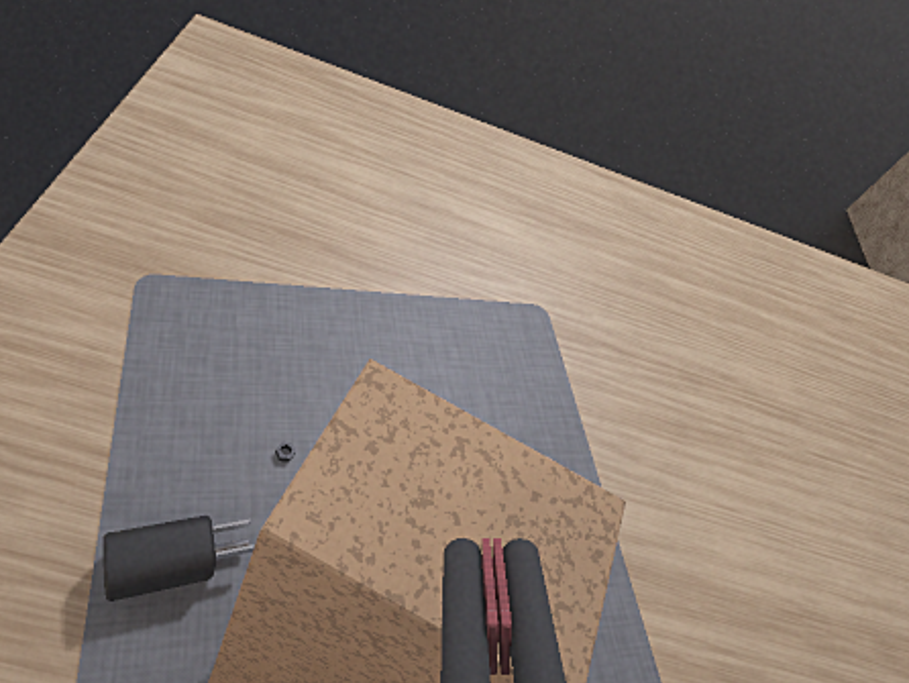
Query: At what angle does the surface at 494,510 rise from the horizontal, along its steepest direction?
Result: approximately 0°
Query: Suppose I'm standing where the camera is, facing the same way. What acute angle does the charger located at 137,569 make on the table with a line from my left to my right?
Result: approximately 19°
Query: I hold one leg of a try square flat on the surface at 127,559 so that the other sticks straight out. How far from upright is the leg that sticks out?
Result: approximately 2°
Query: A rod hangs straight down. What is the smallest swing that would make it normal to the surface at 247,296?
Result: approximately 0°
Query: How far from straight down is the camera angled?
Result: approximately 40°
